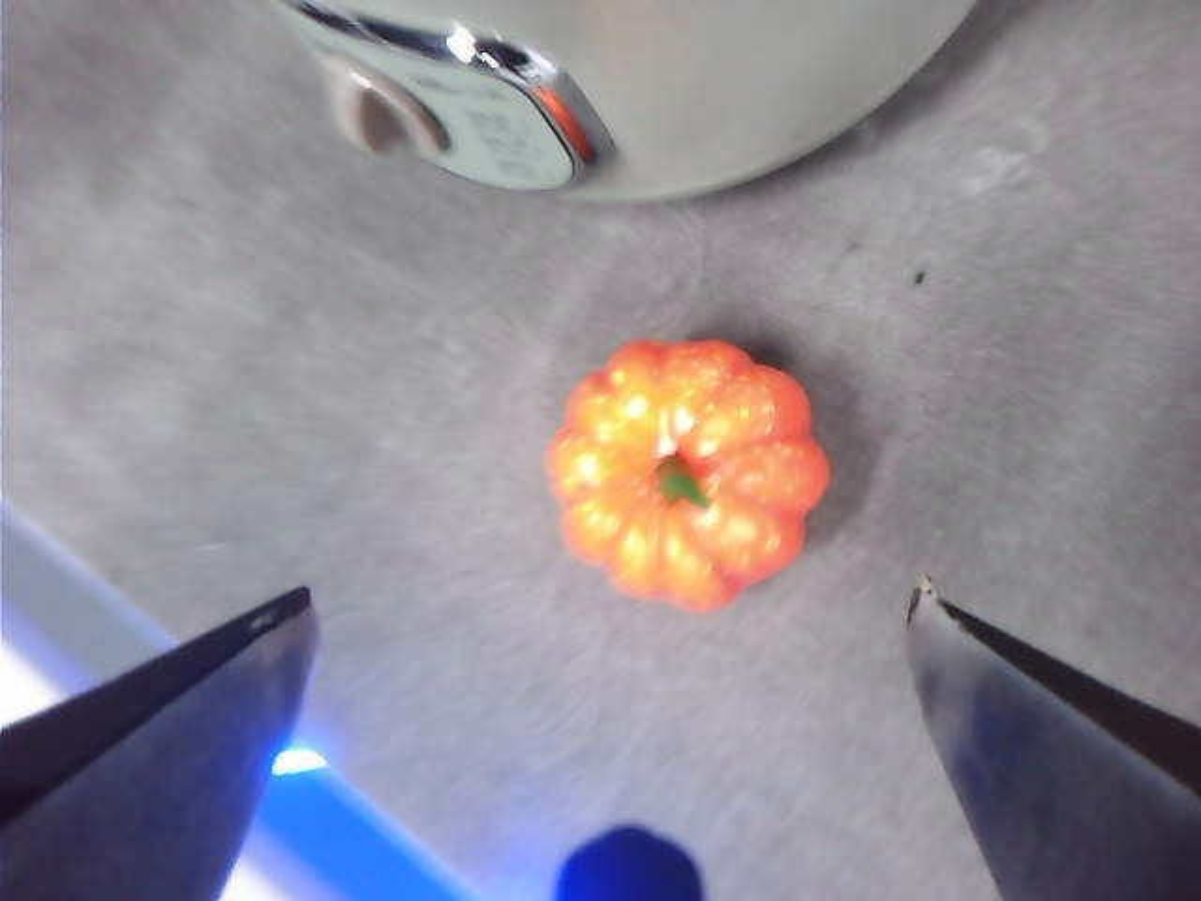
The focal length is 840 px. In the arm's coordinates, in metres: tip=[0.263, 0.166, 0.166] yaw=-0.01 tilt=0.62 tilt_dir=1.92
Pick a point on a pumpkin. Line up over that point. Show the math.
Pumpkin: pixel (689, 470)
Where the gripper would land: (722, 618)
Offset right in the picture ≈ -0.004 m
Offset up in the picture ≈ 0.043 m
Picture right, in the arm's axes = (cos(yaw), sin(yaw)) = (cos(-0.01), sin(-0.01)) = (1.000, -0.010)
Picture up, in the arm's axes = (-sin(yaw), cos(yaw)) = (0.010, 1.000)
Move = offset right * picture right + offset up * picture up = -0.004 * (1.000, -0.010) + 0.043 * (0.010, 1.000) = (-0.004, 0.043) m
New position = tip + move = (0.263, 0.166) + (-0.004, 0.043) = (0.259, 0.209) m
Distance to move = sqrt((-0.004)^2 + 0.043^2) = 0.043 m
Already lined up (within 0.02 m)? 0.043 >= 0.02, so no
